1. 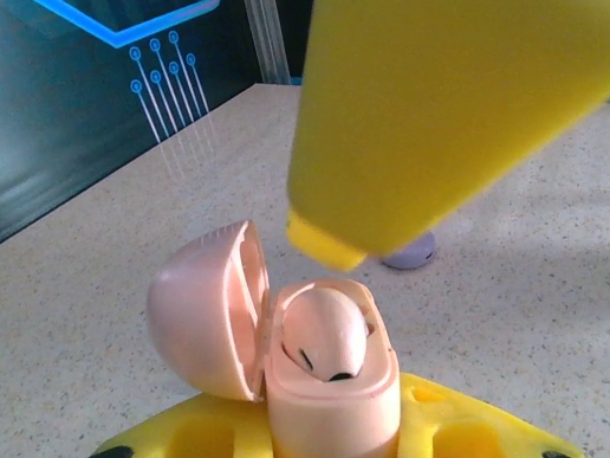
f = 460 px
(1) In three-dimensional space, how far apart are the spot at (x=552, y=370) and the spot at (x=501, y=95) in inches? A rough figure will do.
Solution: approximately 12 inches
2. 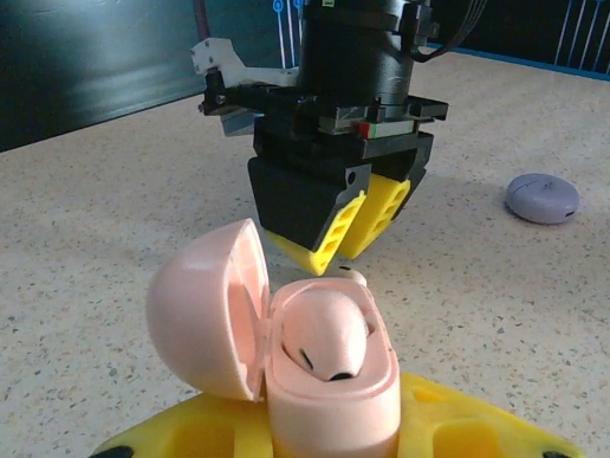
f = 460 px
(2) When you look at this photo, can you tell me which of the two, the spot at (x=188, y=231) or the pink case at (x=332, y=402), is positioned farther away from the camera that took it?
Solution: the spot at (x=188, y=231)
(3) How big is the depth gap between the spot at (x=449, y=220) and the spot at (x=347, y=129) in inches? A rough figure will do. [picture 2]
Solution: approximately 5 inches
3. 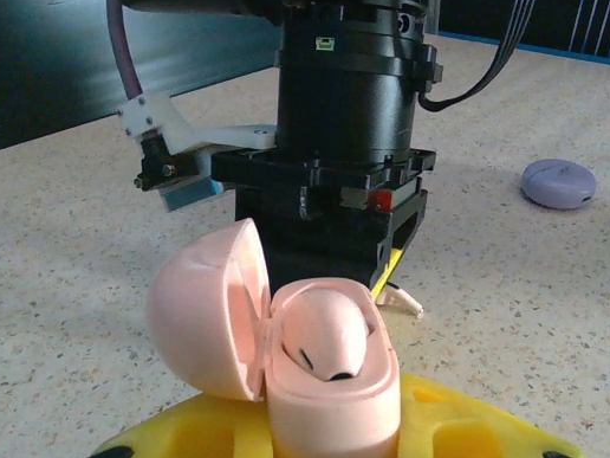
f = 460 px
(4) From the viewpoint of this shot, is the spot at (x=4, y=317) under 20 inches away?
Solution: yes
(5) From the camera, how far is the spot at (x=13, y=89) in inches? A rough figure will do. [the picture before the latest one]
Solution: approximately 18 inches
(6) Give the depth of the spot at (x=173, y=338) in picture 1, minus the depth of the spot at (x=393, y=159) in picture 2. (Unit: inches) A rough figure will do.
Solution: -7 inches
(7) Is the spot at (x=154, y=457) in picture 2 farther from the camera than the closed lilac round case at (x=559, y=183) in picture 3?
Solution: no
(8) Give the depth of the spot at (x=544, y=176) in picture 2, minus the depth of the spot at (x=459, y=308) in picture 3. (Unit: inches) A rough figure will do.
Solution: 3 inches
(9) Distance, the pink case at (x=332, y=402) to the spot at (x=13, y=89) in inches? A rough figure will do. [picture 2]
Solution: approximately 21 inches
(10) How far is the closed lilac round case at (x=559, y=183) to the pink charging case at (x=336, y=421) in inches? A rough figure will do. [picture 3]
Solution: approximately 12 inches
